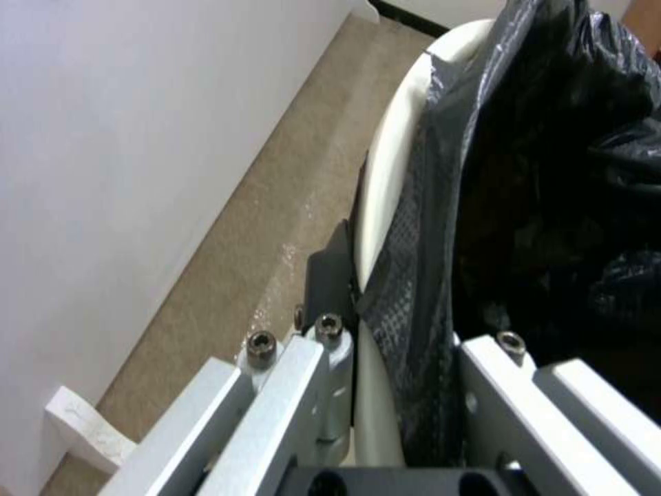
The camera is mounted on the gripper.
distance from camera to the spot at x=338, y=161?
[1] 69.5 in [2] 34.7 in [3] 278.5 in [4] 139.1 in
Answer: 2
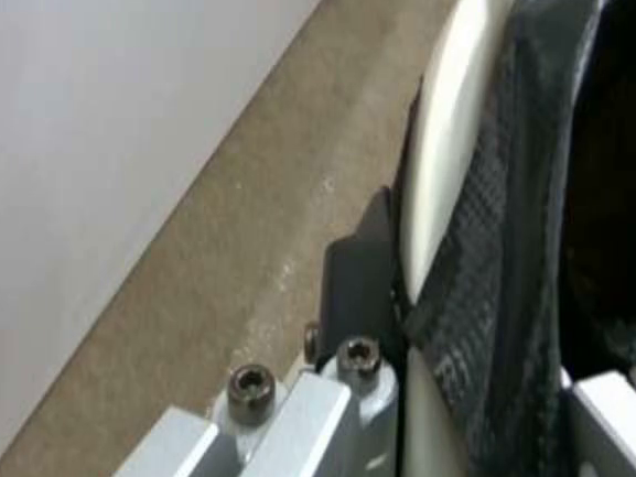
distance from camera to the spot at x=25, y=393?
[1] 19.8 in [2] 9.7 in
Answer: 1
